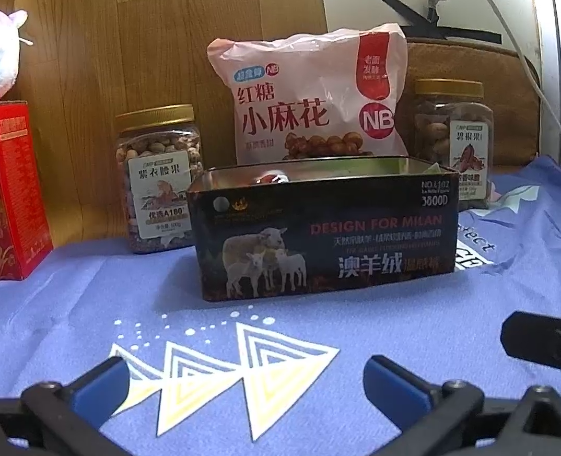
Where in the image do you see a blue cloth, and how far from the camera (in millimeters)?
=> (33, 329), 238 mm
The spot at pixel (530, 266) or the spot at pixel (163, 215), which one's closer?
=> the spot at pixel (530, 266)
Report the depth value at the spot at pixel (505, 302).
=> roughly 235 mm
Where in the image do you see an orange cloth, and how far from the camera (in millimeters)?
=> orange cloth not visible
